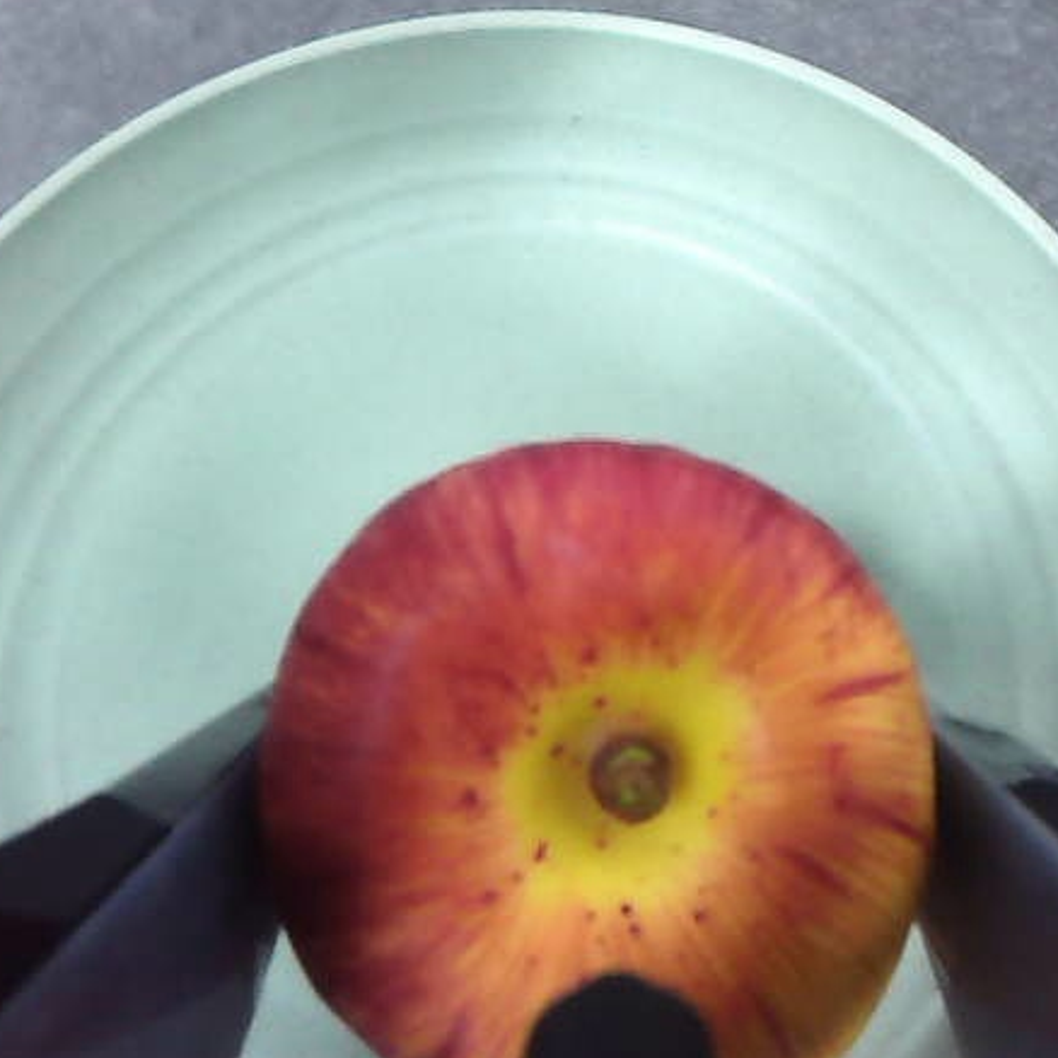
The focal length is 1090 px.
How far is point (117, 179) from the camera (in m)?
0.170
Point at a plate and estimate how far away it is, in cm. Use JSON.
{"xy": [402, 250], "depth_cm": 19.4}
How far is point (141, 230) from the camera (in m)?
0.174
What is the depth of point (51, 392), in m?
0.175
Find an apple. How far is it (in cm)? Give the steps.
Position in the image: (595, 725)
Opposite edges: (262, 753), (931, 757)
Size in the image = √((931 - 262)² + (757 - 753)²) = 669 px
Actual size ≈ 6.1 cm
Depth = focal length × actual size / size in the image = 1090 × 6.1 / 669 = 9.9 cm
